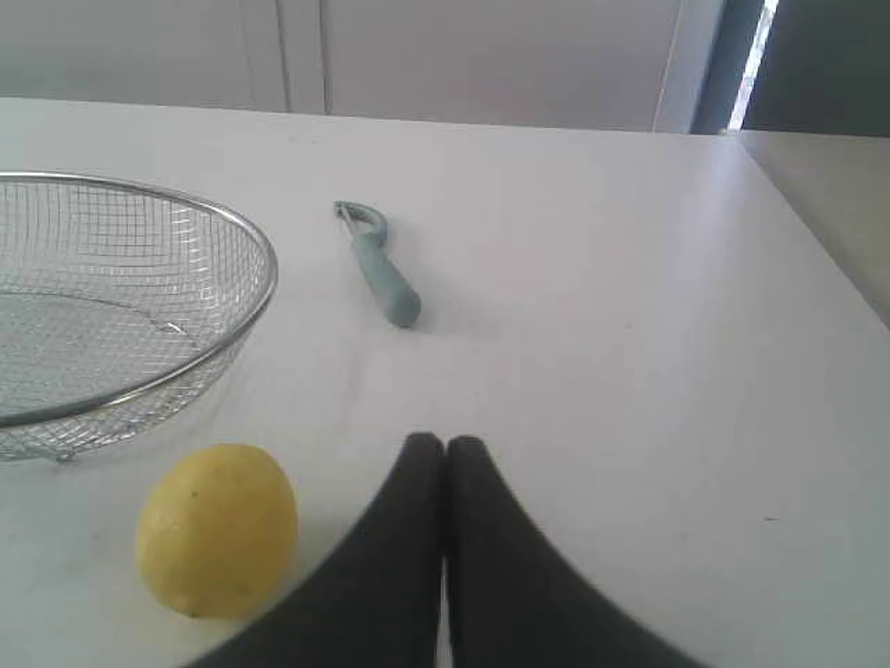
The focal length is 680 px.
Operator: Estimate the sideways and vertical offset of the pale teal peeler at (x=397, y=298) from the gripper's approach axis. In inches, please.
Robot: Move 1.0 inches left and 2.8 inches down.
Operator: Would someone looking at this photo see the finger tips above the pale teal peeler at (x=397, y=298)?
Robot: No.
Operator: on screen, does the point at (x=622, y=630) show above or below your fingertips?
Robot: The point at (x=622, y=630) appears below the fingertips in the 2D image.
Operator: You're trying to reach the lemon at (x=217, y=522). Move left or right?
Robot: Looks like left.
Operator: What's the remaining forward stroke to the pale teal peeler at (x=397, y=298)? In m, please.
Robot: Still 0.292 metres.
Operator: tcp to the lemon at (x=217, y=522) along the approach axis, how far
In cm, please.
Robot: About 10.3 centimetres, forward only.
